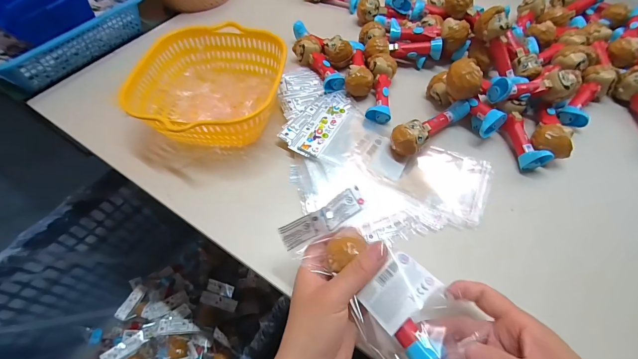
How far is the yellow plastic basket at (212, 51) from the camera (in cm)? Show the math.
Edge pixels: (118, 91), (277, 91)
Real size ≈ 22.6 cm
Apparent size = 277 - 118 = 159 px
Focal length ≈ 300 px
Distance = focal length * real size / apparent size = 300 * 22.6 / 159 = 42.6 cm
